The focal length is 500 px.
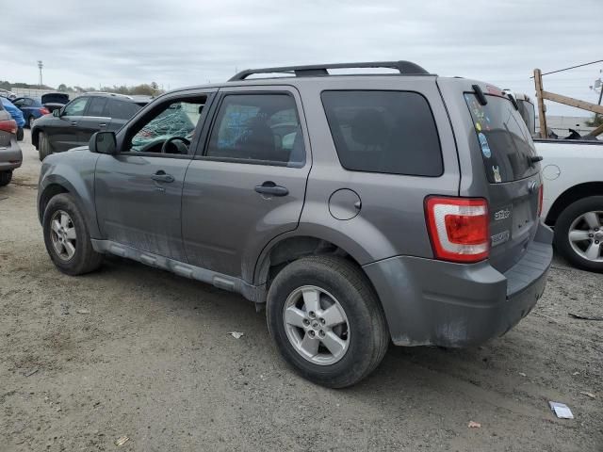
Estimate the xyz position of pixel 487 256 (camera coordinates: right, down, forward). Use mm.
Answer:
(982, 162, 2617)

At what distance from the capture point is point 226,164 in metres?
3.42

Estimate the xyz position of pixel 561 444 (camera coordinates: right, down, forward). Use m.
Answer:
(1.38, 1.16, 2.63)

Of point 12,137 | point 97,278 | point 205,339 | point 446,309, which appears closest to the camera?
point 446,309

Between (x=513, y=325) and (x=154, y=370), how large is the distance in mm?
2211

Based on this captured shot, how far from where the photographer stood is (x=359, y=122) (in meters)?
2.89

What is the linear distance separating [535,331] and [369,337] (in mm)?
1915

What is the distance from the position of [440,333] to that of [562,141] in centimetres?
394

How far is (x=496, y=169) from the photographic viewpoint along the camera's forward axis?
2744 mm

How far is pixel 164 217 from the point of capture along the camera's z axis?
12.4ft

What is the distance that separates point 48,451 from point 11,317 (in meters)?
1.79

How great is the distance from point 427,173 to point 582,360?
2066 mm

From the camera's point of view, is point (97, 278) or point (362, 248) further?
point (97, 278)

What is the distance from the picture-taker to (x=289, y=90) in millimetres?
3221

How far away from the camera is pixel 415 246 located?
260 cm

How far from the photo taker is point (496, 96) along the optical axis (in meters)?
3.16

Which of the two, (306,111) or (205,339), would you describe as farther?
(205,339)

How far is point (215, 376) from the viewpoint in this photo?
317 cm

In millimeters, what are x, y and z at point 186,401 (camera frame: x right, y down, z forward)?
(-672, 1023, 2887)

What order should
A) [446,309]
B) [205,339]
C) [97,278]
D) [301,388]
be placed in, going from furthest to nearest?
[97,278] → [205,339] → [301,388] → [446,309]

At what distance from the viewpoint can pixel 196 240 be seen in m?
3.59

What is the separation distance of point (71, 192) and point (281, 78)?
2422mm
